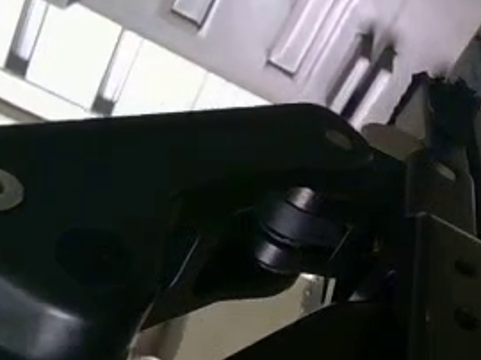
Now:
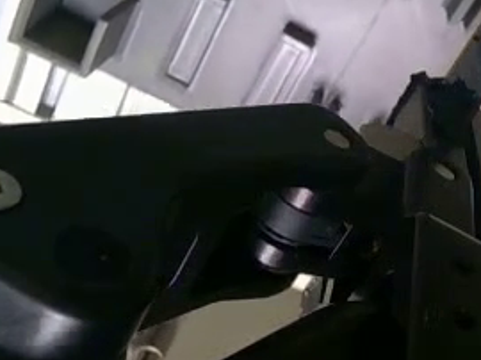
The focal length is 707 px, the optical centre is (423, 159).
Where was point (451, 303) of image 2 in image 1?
on the gripper
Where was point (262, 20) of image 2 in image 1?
out of view
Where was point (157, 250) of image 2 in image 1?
on the gripper
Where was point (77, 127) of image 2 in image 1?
on the gripper
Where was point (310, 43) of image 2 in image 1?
out of view
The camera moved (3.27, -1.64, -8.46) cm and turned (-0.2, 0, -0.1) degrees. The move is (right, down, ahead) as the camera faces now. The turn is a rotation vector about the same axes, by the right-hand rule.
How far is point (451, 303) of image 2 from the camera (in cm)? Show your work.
Same point in image 1: it moves with the camera, so can't triangulate
Depth ≈ 8.4 cm
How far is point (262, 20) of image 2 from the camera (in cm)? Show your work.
Same point in image 1: out of view, so can't triangulate
Depth ≈ 36.0 cm
